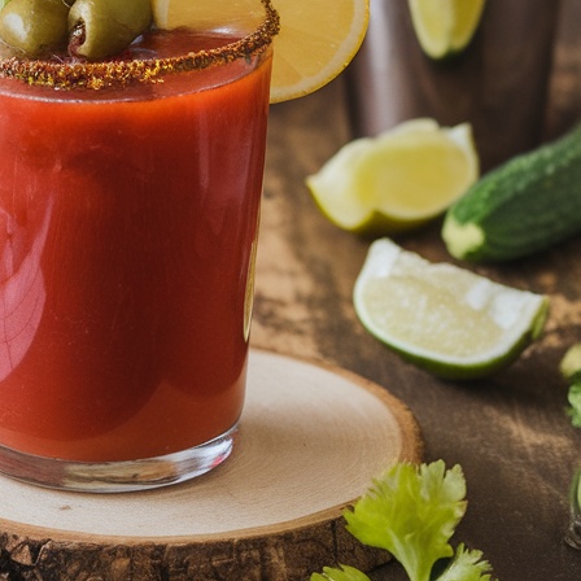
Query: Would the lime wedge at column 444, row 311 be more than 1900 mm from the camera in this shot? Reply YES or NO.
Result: NO
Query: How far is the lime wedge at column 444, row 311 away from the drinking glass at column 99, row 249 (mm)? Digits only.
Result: 152
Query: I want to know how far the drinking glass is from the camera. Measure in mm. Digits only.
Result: 744
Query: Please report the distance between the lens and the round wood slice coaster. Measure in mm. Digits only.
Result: 740
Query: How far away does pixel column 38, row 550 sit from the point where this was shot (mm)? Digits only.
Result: 732
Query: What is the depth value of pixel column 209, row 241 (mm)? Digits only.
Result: 757
